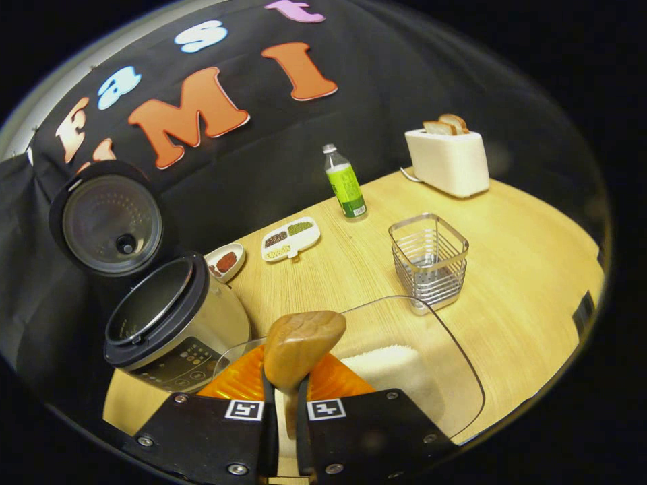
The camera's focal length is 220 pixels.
Prompt: Quick check: how far is the spoon at pixel (x=300, y=347) from pixel (x=357, y=176)?
Response: 28.6 inches

Prompt: Is the spoon at pixel (x=300, y=347) set back farther from the camera than pixel (x=133, y=115)?
Response: no

Prompt: Where along the depth axis is pixel (x=391, y=114), counting from the camera?
Response: 24.1 inches

Prompt: Could you estimate how far pixel (x=357, y=176) is from the camera?
Response: 28.5 inches

Prompt: What depth would a depth sensor at the camera report for pixel (x=139, y=221)?
Response: 10.9 inches

